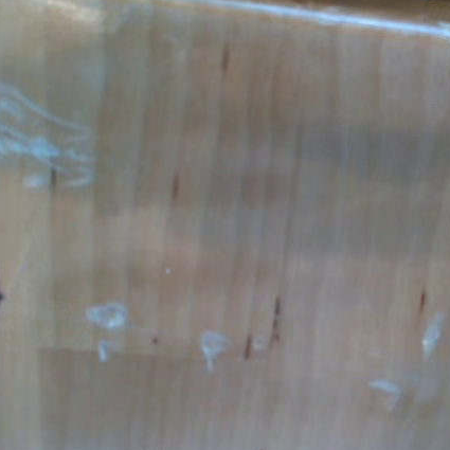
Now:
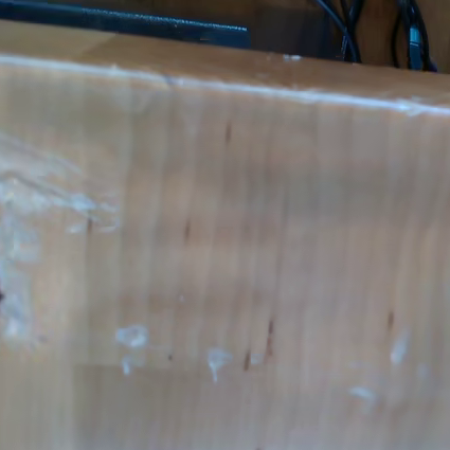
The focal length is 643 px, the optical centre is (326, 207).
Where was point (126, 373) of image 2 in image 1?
[102, 359]
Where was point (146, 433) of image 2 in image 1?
[127, 430]
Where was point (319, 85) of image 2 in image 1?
[341, 3]
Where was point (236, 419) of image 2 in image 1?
[234, 415]
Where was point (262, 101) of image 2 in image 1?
[269, 21]
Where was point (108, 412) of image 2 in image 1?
[81, 405]
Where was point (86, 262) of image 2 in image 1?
[50, 224]
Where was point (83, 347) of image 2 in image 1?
[49, 328]
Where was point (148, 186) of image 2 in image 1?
[126, 130]
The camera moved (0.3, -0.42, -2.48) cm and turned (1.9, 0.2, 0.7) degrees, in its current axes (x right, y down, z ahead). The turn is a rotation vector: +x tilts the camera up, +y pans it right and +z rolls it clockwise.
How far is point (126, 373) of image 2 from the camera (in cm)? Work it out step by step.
In image 1: (102, 359)
Lens distortion: small
Without the rotation = (102, 359) rotated by (-1.9, -0.2, -0.7) degrees = (100, 385)
Disparity in x = 100 - 126 = -26 px
Pixels from centre = 100 - 326 = -226 px
Depth = (focal length × move right - pixels from centre × move ahead) / disparity = (643 × 0.3 - (-226) × (-2.48)) / (-26) = (192.9 - 560.48) / (-26) = -367.58 / (-26) = 14.1 cm
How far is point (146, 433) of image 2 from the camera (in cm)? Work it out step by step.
In image 1: (127, 430)
Lens distortion: small
Without the rotation = (127, 430) rotated by (-1.9, -0.2, -0.7) degrees = (125, 457)
Disparity in y = 457 - 433 = 24 px
Pixels from centre = 457 - 207 = 250 px
Depth = (focal length × move down - pixels from centre × move ahead) / disparity = (643 × (-0.42) - 250 × (-2.48)) / 24 = (-270.06 - (-620)) / 24 = 349.94 / 24 = 14.6 cm
